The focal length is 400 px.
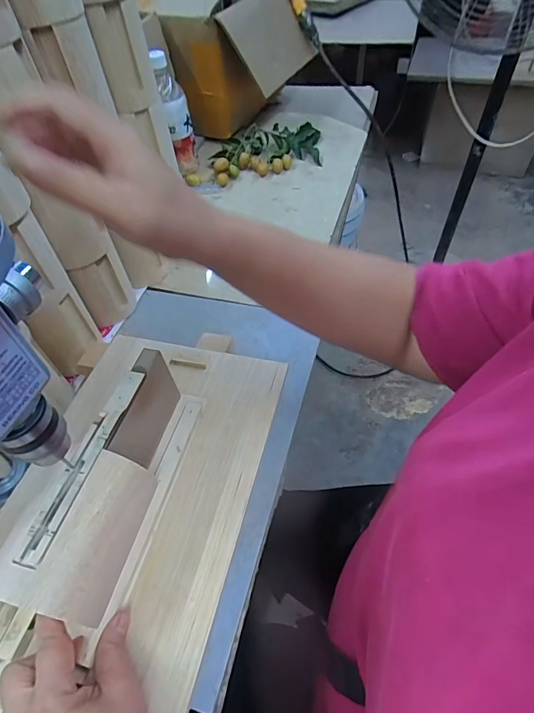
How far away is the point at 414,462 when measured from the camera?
0.25 metres

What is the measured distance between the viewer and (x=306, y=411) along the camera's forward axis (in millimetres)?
1175

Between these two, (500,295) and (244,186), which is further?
(244,186)

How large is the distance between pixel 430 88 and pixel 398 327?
2484mm

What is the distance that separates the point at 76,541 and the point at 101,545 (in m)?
0.02

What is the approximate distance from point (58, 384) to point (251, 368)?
0.715 feet

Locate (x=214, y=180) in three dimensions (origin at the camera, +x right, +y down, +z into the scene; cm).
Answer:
(-9.6, -31.9, 72.1)

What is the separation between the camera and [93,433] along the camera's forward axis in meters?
0.30

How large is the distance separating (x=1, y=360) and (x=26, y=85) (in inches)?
11.47

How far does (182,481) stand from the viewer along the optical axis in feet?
1.16

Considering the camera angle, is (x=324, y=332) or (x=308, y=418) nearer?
(x=324, y=332)

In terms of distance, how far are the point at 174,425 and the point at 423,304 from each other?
0.24 metres

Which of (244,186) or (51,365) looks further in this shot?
(244,186)

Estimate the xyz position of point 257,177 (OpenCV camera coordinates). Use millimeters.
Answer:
(-18, -329, 733)

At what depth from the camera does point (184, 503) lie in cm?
34.1

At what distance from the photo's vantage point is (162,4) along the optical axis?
79.1 cm

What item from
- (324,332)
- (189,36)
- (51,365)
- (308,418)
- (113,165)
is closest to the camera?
(113,165)

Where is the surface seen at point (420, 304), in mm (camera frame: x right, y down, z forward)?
(111, -37, 288)

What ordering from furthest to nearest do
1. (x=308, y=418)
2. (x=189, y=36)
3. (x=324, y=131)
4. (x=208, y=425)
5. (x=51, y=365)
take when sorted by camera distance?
(x=308, y=418), (x=324, y=131), (x=189, y=36), (x=51, y=365), (x=208, y=425)

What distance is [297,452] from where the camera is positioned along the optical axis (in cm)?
111.6

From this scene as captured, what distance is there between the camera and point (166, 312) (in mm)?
556

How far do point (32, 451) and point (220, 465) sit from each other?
0.567 ft

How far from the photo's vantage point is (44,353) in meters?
0.43
